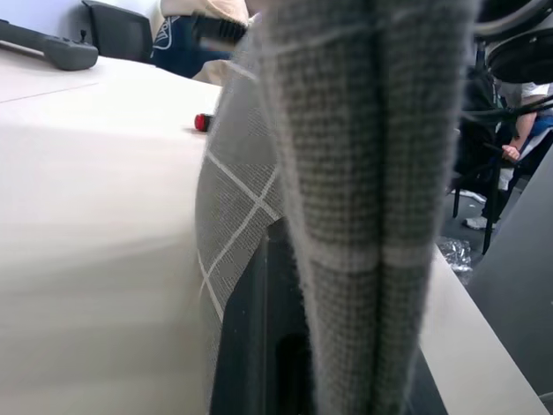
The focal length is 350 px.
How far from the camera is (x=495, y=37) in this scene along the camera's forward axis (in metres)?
0.26

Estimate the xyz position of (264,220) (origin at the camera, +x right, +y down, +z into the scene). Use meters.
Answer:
(-0.004, 0.004, 0.102)

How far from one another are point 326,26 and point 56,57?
1.812ft

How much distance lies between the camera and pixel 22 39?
18.66 inches

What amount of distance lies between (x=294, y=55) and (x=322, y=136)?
1.2 centimetres

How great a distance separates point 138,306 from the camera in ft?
0.46

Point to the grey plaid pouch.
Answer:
[363,153]

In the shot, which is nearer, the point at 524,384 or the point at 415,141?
the point at 415,141

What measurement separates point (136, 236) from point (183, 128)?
21.7 centimetres

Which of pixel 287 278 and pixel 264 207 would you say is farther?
pixel 264 207

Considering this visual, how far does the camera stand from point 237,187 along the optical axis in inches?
4.47

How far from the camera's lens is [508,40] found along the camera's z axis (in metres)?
0.26

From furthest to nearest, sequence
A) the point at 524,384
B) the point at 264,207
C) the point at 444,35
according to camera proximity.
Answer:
1. the point at 524,384
2. the point at 264,207
3. the point at 444,35

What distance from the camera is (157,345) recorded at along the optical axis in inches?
4.95

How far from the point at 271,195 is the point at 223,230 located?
26 mm

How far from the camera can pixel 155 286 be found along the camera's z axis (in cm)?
15.4

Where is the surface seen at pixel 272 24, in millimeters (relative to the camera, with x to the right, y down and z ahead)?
(-1, -26, 48)

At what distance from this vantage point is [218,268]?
12.0 cm
